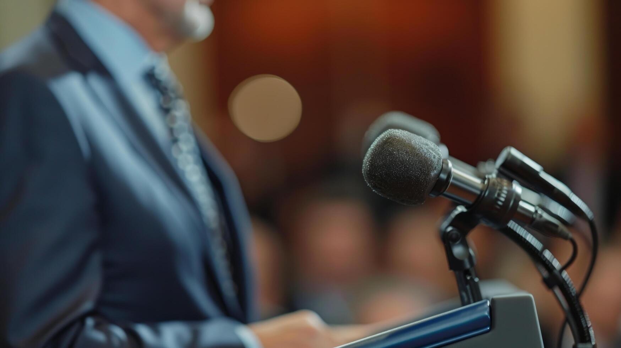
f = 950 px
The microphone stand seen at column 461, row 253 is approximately 0.022 meters in width.
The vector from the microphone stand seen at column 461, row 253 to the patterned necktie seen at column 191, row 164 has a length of 0.482 meters.
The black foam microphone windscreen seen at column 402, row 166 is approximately 0.055 meters in width.
